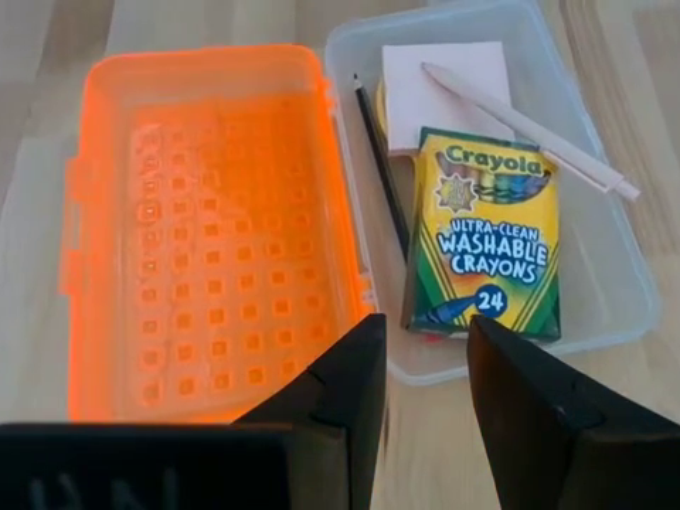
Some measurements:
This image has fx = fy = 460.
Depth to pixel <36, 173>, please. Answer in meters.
approx. 0.320 meters
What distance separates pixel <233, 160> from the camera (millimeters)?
approx. 292 millimeters
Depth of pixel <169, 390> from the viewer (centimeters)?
approx. 24.8 centimeters
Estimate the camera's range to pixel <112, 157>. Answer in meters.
approx. 0.286 meters
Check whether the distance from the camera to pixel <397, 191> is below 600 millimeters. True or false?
true
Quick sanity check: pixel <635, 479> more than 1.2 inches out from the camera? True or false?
true
